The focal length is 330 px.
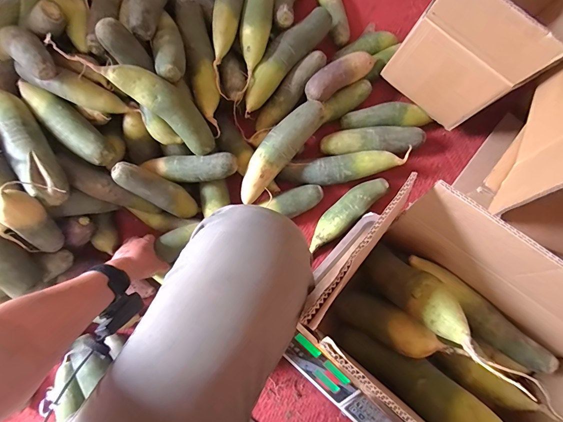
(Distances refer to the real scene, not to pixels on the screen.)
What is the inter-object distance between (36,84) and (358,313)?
25.71 inches

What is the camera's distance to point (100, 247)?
2.195 ft

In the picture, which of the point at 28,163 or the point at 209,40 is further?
the point at 209,40

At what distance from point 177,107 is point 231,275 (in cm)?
40.7

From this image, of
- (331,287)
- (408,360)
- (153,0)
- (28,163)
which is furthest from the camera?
(153,0)

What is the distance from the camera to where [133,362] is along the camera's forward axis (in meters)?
0.29

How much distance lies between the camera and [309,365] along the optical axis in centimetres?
62.9

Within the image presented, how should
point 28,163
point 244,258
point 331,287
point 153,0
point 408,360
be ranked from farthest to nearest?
1. point 153,0
2. point 28,163
3. point 408,360
4. point 331,287
5. point 244,258

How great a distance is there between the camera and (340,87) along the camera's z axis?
710 millimetres

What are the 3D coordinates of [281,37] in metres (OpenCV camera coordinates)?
(-0.001, -0.360, 0.682)

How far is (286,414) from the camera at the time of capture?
25.80 inches

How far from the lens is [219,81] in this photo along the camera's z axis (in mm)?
650

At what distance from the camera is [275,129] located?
0.67 m

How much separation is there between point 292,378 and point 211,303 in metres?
0.48

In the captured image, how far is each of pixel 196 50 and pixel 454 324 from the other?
0.63 m

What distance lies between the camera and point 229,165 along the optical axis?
0.64 m

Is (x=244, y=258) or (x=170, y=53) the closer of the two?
(x=244, y=258)

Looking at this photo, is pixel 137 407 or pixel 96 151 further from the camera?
pixel 96 151

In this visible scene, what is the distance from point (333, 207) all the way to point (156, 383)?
50.4cm

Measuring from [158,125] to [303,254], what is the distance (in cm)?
44.2

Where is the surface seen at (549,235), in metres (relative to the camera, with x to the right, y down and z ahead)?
(0.418, 0.039, 0.514)

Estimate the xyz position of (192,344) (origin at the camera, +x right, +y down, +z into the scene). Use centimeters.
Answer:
(-7.5, 11.2, 27.8)

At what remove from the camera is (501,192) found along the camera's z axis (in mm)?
527
